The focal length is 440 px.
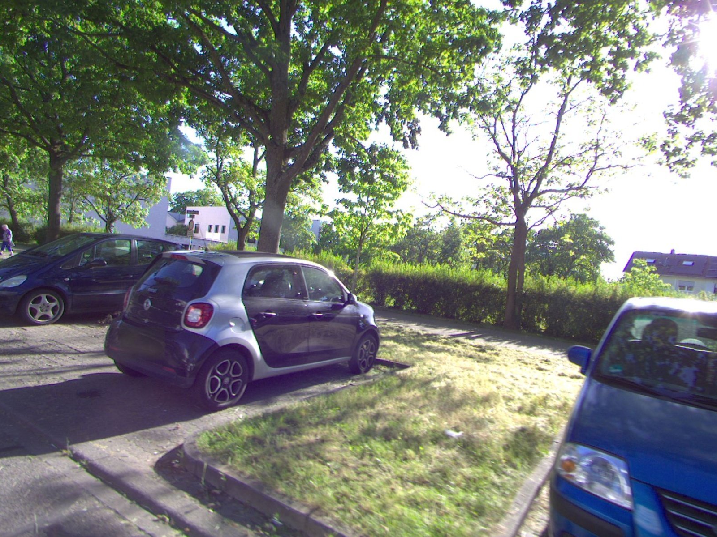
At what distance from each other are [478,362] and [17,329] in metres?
7.49

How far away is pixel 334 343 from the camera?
5721 mm

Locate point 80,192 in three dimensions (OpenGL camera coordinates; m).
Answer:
(-18.38, 4.84, -30.43)

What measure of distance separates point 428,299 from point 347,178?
557cm

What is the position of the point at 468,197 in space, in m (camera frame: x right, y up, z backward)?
(4.00, 2.46, -15.82)

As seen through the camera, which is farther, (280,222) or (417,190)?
(417,190)

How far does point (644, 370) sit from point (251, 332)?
11.8ft

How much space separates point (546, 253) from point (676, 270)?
78.9ft

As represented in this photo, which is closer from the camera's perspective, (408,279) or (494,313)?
(494,313)

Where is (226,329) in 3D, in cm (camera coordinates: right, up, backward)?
(-128, -57, -437)

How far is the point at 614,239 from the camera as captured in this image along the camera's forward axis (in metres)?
49.9

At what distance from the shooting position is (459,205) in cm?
1580

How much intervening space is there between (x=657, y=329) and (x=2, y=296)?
870cm

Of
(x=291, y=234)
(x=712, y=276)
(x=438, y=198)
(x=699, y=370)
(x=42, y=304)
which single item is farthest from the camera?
(x=291, y=234)

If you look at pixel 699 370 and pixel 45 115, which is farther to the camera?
pixel 45 115

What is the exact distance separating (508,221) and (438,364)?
9084 mm

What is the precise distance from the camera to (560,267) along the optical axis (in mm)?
46979

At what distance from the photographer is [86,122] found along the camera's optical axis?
1476 cm

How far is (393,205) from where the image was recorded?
18.7 m

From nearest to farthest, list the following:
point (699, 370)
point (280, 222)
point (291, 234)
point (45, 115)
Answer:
point (699, 370) < point (280, 222) < point (45, 115) < point (291, 234)

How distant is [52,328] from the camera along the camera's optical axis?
290 inches

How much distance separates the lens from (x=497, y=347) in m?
10.00

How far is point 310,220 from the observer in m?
73.3
